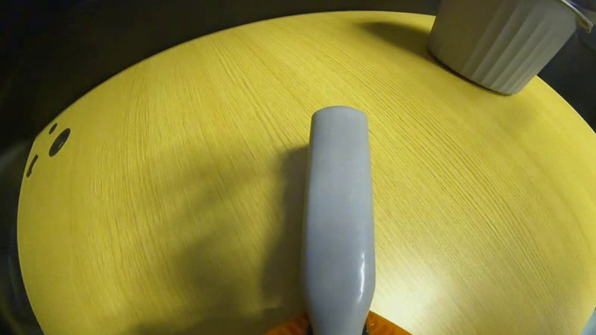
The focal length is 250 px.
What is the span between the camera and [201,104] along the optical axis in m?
0.226

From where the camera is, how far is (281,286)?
135 mm

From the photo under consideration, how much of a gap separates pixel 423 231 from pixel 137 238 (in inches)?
8.63

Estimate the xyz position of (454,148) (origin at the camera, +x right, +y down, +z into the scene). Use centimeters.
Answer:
(14.0, -2.5, 18.8)

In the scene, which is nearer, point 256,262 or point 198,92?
point 256,262

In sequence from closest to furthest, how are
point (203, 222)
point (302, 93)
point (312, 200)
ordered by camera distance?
point (312, 200) → point (203, 222) → point (302, 93)

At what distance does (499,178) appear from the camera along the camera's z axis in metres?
0.170

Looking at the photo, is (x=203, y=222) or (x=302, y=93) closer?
(x=203, y=222)

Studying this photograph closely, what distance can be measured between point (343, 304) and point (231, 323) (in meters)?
0.088

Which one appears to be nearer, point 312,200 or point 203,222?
point 312,200

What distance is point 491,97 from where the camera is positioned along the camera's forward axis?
0.238 m

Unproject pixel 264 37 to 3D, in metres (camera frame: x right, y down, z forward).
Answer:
(-0.056, -0.210, 0.298)

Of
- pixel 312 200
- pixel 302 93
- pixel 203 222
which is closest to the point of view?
pixel 312 200

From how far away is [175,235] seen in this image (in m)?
0.157

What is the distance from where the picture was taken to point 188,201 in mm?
170

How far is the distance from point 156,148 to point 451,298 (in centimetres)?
28.1

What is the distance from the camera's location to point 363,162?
125mm

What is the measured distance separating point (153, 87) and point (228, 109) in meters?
0.137

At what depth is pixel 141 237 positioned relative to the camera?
15.7 centimetres

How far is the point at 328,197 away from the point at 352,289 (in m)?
0.050

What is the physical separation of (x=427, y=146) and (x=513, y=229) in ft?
0.384

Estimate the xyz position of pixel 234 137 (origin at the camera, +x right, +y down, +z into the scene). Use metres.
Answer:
(-0.053, -0.029, 0.199)

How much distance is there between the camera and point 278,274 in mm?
140
